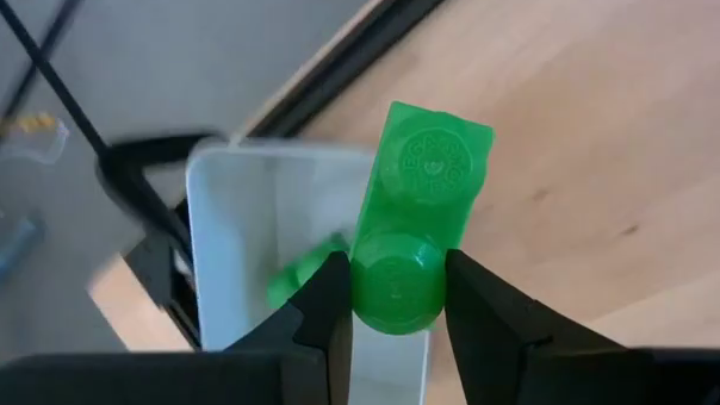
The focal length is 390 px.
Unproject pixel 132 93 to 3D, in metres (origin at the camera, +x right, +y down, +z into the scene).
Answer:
(-0.741, -0.356, 1.258)

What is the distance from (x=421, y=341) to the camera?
27.5 cm

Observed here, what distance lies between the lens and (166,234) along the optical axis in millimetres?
304

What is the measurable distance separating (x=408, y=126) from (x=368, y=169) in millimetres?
163

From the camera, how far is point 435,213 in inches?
3.82

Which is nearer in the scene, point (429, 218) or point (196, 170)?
point (429, 218)

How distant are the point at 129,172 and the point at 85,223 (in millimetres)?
1536

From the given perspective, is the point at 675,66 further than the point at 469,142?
Yes

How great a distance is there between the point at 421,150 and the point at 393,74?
0.157 metres

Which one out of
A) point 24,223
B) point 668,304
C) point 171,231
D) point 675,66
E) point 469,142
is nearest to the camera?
point 469,142

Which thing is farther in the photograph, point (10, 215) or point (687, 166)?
point (10, 215)

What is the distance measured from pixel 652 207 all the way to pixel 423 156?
181 mm

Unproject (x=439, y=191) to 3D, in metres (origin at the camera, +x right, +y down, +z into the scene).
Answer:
(0.019, -0.003, 0.093)

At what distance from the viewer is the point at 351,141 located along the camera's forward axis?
10.07 inches

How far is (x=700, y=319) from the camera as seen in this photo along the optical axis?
0.209 meters

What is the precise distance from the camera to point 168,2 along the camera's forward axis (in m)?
1.123

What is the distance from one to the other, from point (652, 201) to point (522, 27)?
0.116 m

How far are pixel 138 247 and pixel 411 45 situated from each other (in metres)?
0.285

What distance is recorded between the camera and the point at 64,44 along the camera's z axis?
132.6cm

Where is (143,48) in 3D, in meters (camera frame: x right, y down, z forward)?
(-0.673, -0.481, 1.199)

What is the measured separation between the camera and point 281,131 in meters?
0.256

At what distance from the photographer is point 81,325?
1721 millimetres

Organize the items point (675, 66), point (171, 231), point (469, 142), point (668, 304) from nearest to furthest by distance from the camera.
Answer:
point (469, 142)
point (675, 66)
point (668, 304)
point (171, 231)
